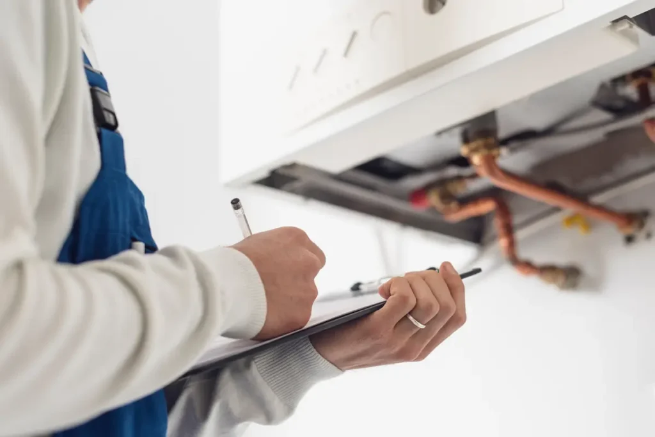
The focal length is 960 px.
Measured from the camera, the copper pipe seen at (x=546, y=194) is 1.380 metres away.
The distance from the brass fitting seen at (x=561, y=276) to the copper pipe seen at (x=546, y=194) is 0.167 metres.
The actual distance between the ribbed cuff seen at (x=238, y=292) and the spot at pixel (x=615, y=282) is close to 0.823 metres.
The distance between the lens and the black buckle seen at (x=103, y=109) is 0.893 metres.
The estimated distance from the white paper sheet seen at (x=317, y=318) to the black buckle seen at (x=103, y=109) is 0.281 metres.
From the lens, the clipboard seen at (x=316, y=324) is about 0.835 metres away.
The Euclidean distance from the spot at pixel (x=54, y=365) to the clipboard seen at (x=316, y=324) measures 0.242 metres.
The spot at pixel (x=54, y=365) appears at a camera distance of 0.678 metres.
